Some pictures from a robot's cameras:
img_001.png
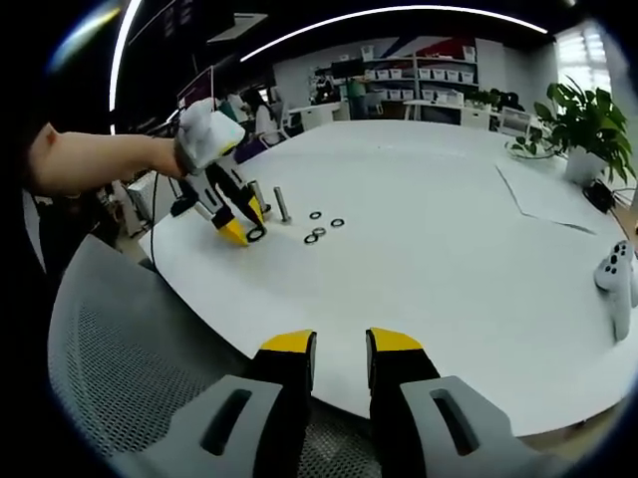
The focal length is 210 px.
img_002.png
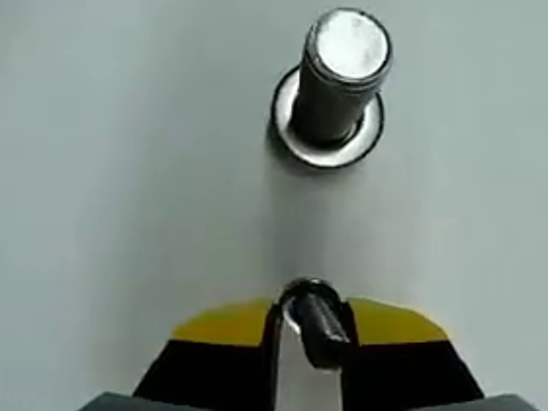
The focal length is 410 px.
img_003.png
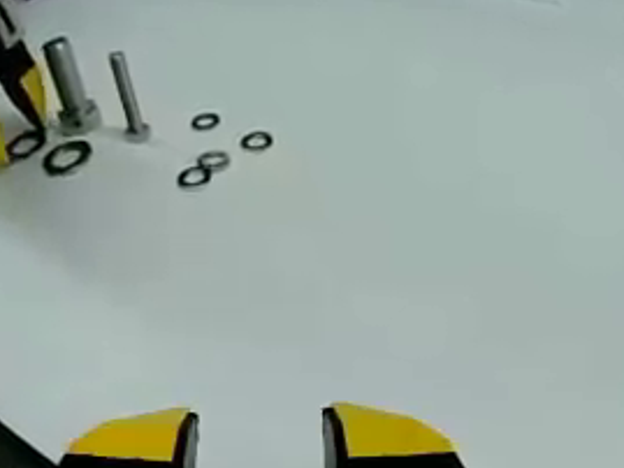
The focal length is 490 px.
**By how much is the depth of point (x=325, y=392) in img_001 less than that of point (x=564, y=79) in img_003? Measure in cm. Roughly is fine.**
21

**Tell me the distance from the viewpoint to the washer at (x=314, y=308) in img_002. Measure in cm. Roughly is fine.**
13

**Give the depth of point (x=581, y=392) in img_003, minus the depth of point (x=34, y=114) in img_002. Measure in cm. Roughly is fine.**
2

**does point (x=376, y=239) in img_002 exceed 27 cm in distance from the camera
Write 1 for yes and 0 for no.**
0

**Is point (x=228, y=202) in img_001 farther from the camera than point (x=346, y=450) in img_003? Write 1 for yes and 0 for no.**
1

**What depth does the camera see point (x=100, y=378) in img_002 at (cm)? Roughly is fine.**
14

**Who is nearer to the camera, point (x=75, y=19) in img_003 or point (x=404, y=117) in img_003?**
point (x=404, y=117) in img_003

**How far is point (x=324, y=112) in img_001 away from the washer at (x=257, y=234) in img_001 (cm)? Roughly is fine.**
372

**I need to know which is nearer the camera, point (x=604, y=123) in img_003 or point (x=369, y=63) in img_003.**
point (x=604, y=123) in img_003

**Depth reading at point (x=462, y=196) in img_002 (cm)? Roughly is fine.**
14

